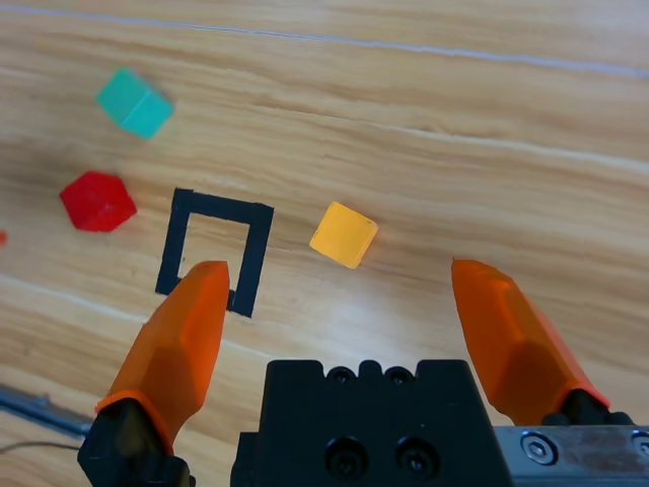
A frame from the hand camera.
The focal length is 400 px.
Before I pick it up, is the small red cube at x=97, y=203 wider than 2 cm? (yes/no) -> yes
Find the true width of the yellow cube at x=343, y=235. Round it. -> roughly 4 cm
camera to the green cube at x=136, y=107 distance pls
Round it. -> roughly 34 cm
